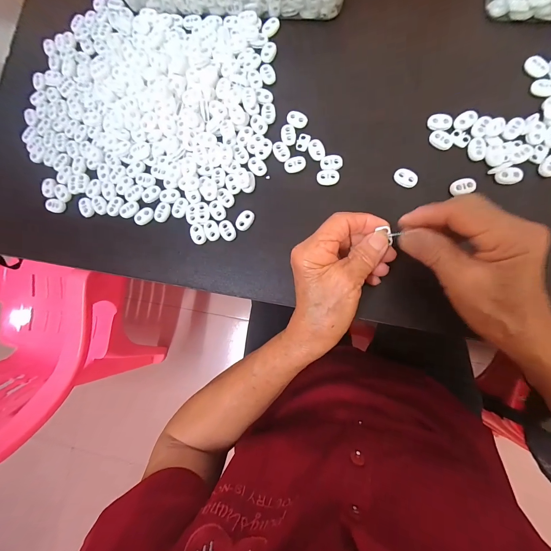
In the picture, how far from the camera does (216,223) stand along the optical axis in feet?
0.948

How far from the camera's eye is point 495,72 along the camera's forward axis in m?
0.277

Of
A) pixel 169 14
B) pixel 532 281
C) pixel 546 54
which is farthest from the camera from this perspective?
pixel 169 14

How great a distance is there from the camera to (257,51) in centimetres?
30.4

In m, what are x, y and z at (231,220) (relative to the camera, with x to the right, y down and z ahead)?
(-0.047, -0.058, 0.288)

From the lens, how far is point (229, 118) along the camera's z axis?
294mm

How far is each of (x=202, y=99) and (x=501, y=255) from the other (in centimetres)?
30.9

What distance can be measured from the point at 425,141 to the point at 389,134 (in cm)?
3.6

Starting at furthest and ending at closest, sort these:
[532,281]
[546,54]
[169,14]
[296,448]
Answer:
1. [169,14]
2. [546,54]
3. [296,448]
4. [532,281]

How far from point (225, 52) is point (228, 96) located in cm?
5.2

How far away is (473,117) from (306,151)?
165mm

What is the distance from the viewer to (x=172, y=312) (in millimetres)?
1148

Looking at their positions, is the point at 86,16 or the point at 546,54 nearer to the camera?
the point at 546,54

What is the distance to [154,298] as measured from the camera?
43.41 inches

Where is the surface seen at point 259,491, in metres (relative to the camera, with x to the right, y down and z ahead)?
(-0.012, 0.169, 0.213)

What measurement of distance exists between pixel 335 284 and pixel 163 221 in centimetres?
20.4

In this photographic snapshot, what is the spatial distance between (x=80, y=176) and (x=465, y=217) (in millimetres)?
381

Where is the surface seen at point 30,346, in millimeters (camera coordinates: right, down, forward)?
(-737, 215, 819)

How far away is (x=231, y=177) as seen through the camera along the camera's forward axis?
0.292m

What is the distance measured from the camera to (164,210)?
0.296 m

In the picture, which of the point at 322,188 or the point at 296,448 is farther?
the point at 322,188

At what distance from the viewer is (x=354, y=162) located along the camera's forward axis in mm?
281

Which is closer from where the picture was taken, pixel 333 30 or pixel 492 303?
pixel 492 303
